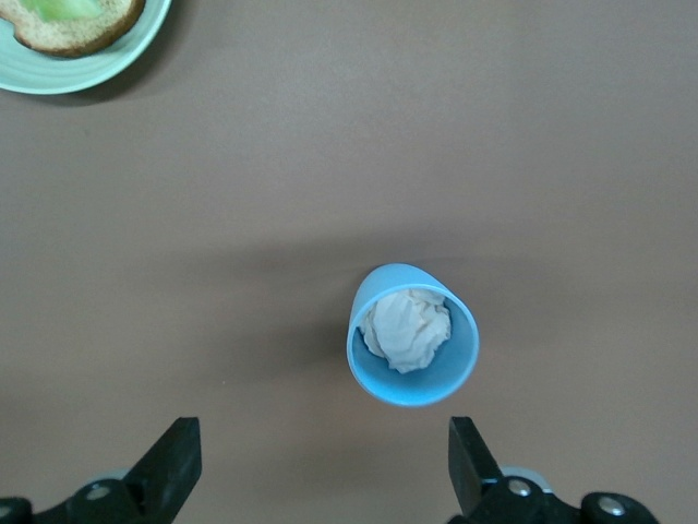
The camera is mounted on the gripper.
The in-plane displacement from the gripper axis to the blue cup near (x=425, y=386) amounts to 58 mm right and 26 mm down.
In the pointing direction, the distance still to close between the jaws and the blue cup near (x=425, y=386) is 110 mm.
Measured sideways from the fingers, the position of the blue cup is 58 mm right.
